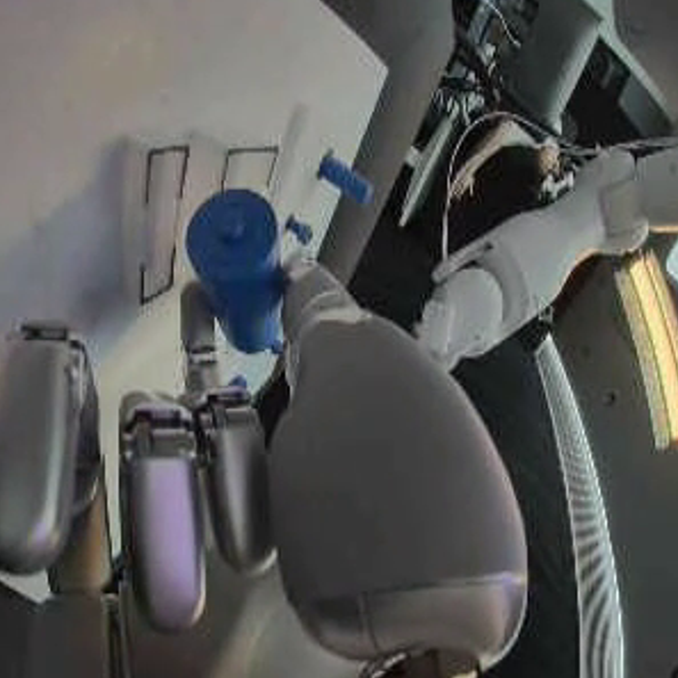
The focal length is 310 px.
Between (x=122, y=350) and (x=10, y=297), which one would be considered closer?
(x=10, y=297)

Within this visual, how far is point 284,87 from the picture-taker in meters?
0.142

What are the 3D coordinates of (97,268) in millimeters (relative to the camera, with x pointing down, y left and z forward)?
(-23, 88, 89)

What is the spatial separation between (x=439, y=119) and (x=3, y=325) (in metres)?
1.981

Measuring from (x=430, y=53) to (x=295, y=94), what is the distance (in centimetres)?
36.8

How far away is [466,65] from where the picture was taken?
0.704 meters

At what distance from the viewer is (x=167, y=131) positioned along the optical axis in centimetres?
9.2

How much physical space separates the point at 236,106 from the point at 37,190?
0.292 ft

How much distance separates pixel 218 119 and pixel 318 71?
8.4 cm

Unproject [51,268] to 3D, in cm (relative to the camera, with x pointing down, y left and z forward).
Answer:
(-2.1, 9.2, 7.0)

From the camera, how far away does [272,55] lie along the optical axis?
12.1cm

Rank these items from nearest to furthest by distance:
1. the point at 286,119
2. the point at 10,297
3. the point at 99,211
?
the point at 10,297
the point at 99,211
the point at 286,119

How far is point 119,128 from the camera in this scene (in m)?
0.073

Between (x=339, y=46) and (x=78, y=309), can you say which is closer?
(x=78, y=309)

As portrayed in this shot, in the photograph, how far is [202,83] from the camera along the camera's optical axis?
9.5 cm

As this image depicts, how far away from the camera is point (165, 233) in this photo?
0.104 meters

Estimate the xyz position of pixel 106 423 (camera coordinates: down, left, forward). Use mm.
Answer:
(36, 125, 132)

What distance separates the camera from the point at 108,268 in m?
0.095

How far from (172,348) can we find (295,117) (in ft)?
0.443

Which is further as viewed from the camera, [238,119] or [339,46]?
[339,46]

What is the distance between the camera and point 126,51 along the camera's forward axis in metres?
0.062

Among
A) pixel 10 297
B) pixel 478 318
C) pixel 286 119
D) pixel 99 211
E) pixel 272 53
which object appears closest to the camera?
pixel 10 297

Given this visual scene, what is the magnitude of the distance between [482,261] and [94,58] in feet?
1.354
